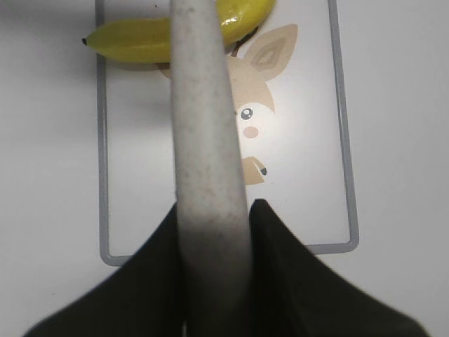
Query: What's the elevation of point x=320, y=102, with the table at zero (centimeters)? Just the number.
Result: 0.0
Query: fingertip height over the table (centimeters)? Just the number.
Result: 18.6
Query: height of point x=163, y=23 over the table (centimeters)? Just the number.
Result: 3.2
